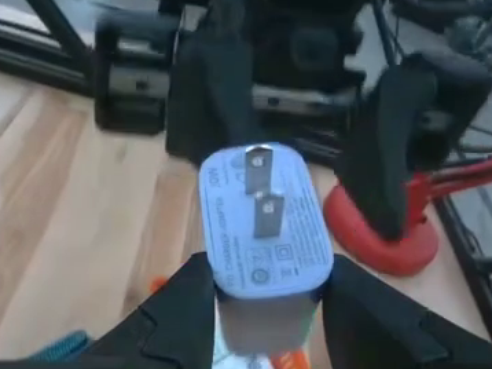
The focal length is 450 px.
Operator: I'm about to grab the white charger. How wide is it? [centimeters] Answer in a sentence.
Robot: My estimate is 3 centimeters.
